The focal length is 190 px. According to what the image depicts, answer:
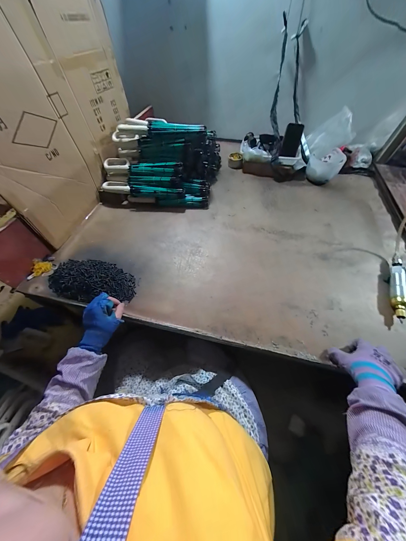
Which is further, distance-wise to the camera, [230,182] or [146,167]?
[230,182]

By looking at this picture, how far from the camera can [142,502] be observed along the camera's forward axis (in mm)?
144

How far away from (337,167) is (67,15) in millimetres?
1148

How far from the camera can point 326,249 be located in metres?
0.684

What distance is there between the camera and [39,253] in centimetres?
64.1

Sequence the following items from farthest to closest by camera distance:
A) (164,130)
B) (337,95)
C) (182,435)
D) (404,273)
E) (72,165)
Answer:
(337,95) > (164,130) > (72,165) > (404,273) > (182,435)

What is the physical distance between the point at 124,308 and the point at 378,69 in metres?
1.485

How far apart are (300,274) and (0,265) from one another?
2.981 ft

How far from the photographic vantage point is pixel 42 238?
629 millimetres

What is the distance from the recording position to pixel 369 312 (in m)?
0.539

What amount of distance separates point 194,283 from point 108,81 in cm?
92.4

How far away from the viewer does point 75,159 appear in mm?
672

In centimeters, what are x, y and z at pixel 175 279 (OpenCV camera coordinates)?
(-8.9, 3.0, 61.2)

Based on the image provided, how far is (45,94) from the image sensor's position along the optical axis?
0.566m

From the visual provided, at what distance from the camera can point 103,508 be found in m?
0.135

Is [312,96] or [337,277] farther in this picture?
[312,96]

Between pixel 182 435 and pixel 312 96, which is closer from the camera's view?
pixel 182 435

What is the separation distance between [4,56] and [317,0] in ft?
3.671

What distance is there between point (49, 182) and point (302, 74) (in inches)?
47.86

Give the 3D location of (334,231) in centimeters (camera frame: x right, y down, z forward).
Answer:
(52.7, -15.7, 75.0)

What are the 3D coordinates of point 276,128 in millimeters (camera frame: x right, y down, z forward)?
(357, -690, 911)

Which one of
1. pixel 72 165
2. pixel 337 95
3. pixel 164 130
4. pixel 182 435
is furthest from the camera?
pixel 337 95

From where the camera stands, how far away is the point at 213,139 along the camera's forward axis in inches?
35.96
